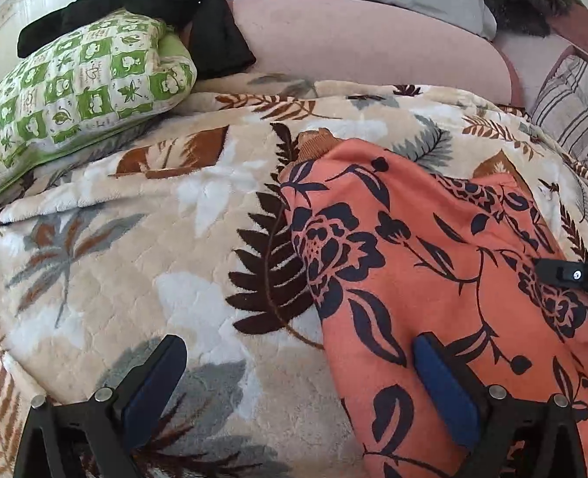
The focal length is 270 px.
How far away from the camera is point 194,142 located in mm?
255

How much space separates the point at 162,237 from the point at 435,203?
0.200 meters

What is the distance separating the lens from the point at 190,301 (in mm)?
155

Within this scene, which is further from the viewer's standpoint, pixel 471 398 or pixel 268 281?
pixel 268 281

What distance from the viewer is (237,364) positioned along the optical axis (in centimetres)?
13.1

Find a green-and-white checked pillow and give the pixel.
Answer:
(67, 95)

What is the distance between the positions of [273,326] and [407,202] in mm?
110

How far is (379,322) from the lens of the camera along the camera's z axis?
0.317 ft

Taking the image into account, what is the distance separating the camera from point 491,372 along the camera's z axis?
0.085m

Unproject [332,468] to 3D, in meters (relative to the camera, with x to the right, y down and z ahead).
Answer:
(0.019, 0.110, 0.093)

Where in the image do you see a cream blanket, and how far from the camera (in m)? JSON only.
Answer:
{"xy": [131, 265], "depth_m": 0.170}

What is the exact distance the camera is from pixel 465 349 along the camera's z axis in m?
0.094

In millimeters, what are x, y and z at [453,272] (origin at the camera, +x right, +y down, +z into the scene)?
(79, 15, 115)

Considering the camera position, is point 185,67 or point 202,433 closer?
point 202,433

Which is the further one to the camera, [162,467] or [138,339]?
[138,339]

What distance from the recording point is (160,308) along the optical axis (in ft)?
0.490

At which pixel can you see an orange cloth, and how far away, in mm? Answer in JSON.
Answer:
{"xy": [450, 291], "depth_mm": 108}

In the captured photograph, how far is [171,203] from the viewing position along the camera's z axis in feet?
0.692

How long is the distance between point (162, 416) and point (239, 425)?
1.71 inches

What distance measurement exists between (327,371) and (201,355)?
70mm

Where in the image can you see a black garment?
(176, 8)
